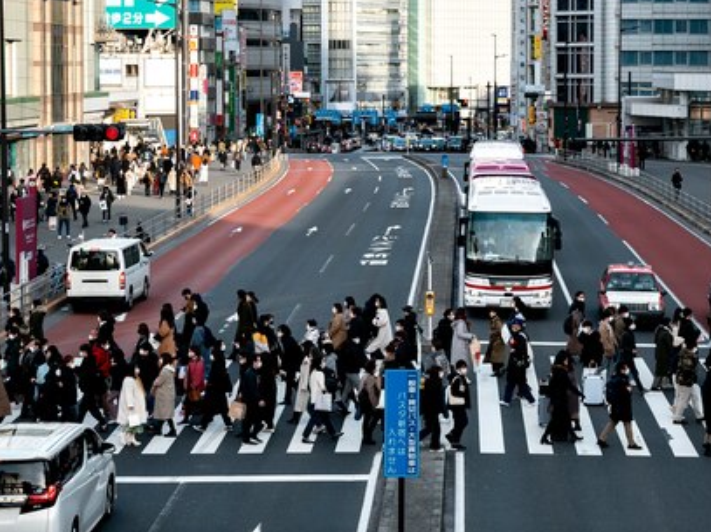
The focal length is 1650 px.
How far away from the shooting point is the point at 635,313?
39918mm

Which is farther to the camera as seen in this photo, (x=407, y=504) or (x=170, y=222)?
(x=170, y=222)

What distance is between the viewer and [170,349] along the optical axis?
106 feet

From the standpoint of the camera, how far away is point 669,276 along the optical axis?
49.6 meters

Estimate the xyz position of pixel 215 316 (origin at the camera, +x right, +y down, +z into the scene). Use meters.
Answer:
(-3.56, 1.29, 42.15)

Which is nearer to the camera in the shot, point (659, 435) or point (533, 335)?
point (659, 435)

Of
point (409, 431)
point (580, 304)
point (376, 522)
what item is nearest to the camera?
point (409, 431)

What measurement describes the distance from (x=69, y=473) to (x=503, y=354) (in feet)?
49.3

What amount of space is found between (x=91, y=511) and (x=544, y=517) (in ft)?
20.1

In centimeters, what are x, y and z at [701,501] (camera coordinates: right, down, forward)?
(496, 338, 2351)

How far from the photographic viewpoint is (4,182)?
44302 millimetres

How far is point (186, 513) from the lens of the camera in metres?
23.0

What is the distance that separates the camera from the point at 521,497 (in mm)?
23752

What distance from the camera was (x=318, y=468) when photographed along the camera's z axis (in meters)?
25.8

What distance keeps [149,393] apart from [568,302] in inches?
724

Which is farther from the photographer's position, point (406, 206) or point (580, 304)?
point (406, 206)

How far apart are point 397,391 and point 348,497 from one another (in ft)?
17.9

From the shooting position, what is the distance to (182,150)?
69.2 meters

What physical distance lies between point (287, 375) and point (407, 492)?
7416 mm

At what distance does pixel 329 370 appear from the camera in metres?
28.9

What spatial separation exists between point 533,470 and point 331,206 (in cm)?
4641

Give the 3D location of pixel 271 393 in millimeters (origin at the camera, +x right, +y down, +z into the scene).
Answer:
(-1430, 2175, 28170)

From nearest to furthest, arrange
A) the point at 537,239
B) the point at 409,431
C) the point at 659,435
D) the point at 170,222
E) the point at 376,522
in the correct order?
the point at 409,431 → the point at 376,522 → the point at 659,435 → the point at 537,239 → the point at 170,222
